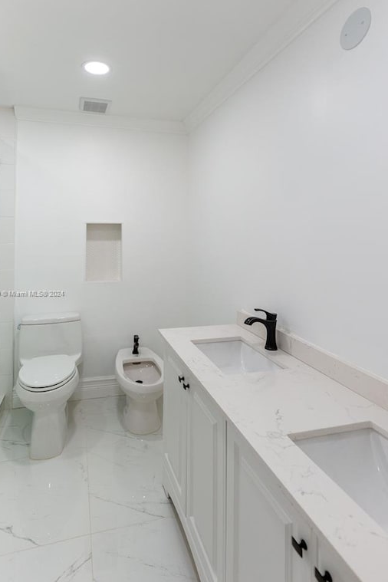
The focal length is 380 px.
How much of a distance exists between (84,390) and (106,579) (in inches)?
72.5

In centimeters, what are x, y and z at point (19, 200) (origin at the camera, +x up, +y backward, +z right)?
(70, -297, -134)

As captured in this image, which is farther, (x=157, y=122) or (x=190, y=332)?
(x=157, y=122)

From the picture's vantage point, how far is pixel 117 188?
3.20m

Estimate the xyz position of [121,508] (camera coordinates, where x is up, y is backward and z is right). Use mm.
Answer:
(-1130, -1963, -374)

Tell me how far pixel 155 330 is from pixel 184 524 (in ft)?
6.29

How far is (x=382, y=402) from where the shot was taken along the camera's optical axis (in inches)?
46.3

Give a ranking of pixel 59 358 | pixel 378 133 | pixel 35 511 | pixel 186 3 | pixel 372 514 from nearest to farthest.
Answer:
pixel 372 514
pixel 378 133
pixel 186 3
pixel 35 511
pixel 59 358

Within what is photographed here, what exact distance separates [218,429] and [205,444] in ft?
0.58

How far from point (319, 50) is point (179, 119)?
1.82 meters

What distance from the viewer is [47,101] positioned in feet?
9.13

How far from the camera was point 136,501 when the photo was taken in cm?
201

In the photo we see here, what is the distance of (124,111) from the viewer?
9.80 ft

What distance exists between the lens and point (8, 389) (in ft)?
10.1

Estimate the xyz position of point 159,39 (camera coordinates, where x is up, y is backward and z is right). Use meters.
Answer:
(1.28, -1.94, -0.18)

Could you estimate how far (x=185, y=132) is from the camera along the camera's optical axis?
329 centimetres

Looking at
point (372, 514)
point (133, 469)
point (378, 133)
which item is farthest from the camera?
point (133, 469)

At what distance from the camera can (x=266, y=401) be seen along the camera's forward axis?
1.20 meters

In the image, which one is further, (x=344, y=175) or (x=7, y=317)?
(x=7, y=317)

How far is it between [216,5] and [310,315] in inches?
55.8

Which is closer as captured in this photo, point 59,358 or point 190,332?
point 190,332

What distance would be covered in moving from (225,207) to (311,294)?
1098 millimetres

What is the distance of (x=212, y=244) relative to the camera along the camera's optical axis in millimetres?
2765
